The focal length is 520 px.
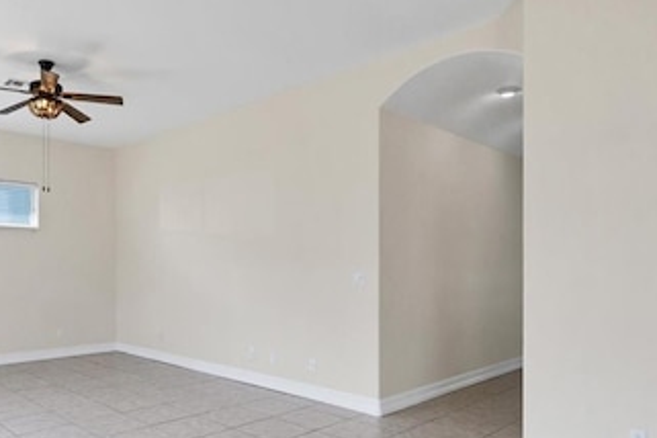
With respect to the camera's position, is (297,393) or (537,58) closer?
(537,58)

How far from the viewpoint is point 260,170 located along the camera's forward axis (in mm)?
5416

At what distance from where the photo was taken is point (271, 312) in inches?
204

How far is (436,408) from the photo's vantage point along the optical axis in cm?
475

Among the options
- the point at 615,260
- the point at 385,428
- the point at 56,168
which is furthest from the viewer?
the point at 56,168

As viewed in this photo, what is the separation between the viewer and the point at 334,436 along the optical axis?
379cm

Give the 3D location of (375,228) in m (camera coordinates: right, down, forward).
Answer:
(0.34, 0.10, 4.56)

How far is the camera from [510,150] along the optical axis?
6669 millimetres

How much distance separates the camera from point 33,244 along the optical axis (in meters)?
6.00

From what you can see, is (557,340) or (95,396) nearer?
(557,340)

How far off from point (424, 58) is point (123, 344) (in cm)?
521

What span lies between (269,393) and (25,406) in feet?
7.45

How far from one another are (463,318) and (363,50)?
2.86 m

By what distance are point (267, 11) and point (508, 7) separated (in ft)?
5.23

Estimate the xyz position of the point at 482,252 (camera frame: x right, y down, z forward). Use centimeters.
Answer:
(153, 40, 604)

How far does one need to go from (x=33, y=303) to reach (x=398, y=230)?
4.58 metres

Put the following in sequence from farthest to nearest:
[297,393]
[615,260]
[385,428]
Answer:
[297,393] > [385,428] > [615,260]

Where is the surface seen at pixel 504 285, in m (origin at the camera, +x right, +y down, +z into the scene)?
(1.88, 0.80, 6.45)

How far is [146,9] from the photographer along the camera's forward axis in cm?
340

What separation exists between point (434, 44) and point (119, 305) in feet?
16.9

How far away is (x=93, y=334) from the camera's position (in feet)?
21.5

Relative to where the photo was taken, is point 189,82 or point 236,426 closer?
point 236,426

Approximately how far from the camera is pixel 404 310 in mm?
4775
